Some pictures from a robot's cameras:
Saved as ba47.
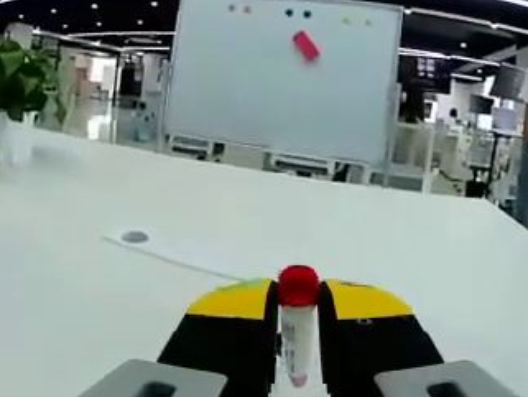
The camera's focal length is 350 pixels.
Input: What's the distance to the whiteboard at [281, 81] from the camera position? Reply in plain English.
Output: The depth is 123.1 cm.
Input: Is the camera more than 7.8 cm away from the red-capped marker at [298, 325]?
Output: yes
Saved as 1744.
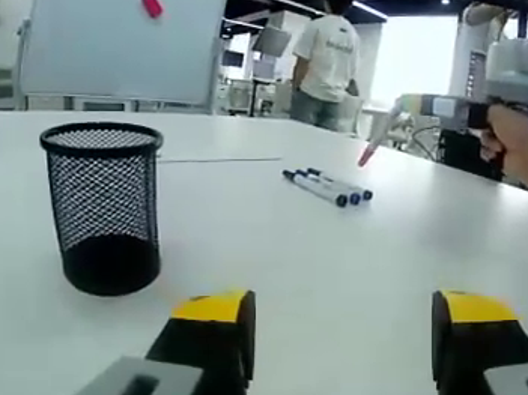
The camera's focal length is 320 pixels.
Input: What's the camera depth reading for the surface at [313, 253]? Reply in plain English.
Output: The depth is 28.4 cm.
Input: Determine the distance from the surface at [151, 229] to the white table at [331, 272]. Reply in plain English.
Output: Estimated: 14.5 cm.
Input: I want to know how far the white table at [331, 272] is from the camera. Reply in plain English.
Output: The camera is 25.4 cm from the white table at [331, 272].
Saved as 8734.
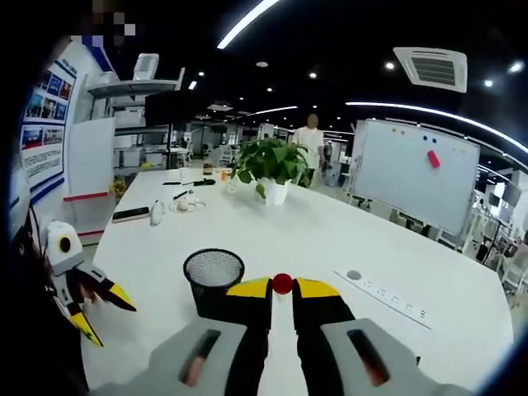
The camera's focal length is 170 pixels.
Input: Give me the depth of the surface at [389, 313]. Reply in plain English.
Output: 25.1 cm or so.
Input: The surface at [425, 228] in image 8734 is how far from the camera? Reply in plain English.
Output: That's 196.5 cm.
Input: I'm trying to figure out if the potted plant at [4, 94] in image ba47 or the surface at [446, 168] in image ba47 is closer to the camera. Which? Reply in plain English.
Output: The nearer one is the potted plant at [4, 94] in image ba47.
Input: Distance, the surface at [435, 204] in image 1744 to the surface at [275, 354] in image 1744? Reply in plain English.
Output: Straight line: 38.1 cm.
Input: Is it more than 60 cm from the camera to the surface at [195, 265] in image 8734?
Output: no
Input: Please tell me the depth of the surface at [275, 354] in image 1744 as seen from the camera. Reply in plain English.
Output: 16.9 cm.
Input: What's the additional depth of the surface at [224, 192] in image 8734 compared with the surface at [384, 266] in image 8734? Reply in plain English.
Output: 51.1 cm behind.
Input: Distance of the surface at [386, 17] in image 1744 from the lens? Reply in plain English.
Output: Estimated at 479.3 cm.
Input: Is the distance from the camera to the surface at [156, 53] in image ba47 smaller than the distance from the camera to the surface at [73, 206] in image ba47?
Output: no
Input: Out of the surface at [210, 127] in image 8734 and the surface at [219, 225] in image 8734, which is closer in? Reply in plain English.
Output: the surface at [219, 225] in image 8734
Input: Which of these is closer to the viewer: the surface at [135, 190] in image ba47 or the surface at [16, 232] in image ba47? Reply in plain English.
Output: That would be the surface at [16, 232] in image ba47.
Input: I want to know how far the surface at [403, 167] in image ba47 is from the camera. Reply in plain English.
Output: 240.3 cm, roughly.
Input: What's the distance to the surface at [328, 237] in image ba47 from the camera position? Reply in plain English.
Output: 57.1 cm, roughly.
